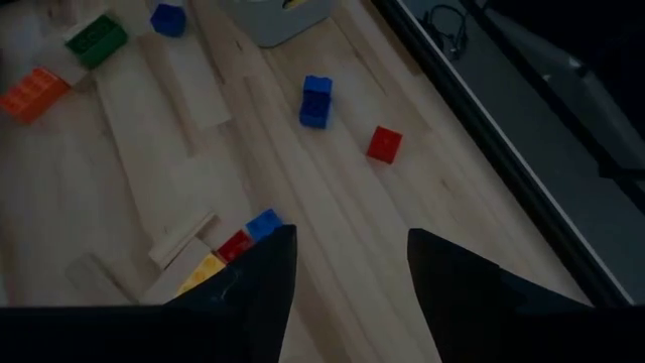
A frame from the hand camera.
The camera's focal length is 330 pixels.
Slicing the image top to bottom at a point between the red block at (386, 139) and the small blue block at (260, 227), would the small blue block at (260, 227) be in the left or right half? left
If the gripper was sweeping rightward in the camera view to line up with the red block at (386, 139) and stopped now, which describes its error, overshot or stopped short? stopped short
